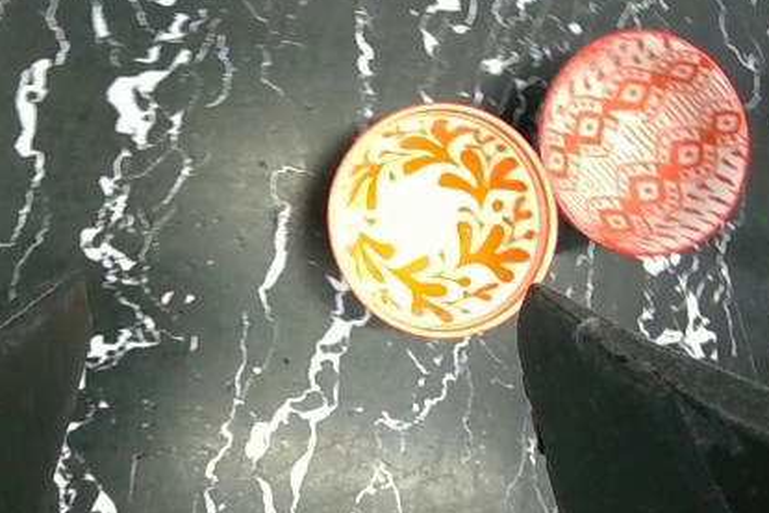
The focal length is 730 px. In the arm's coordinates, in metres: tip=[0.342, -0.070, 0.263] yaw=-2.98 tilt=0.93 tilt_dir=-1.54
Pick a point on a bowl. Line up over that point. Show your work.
Bowl: pixel (440, 208)
Where the gripper would land: (229, 255)
Gap right in the picture ≈ 0.113 m
Gap up in the picture ≈ 0.026 m
Picture right, in the arm's axes = (cos(yaw), sin(yaw)) = (cos(-2.98), sin(-2.98)) = (-0.987, -0.161)
Picture up, in the arm's axes = (-sin(yaw), cos(yaw)) = (0.161, -0.987)
Move = gap right × picture right + gap up × picture up = 0.113 × (-0.987, -0.161) + 0.026 × (0.161, -0.987) = (-0.107, -0.044) m
New position = tip + move = (0.342, -0.070) + (-0.107, -0.044) = (0.235, -0.114) m
Distance to move = √((-0.107)² + (-0.044)²) = 0.116 m
Lined up before the move (within 0.02 m)? 0.116 ≥ 0.02, so no
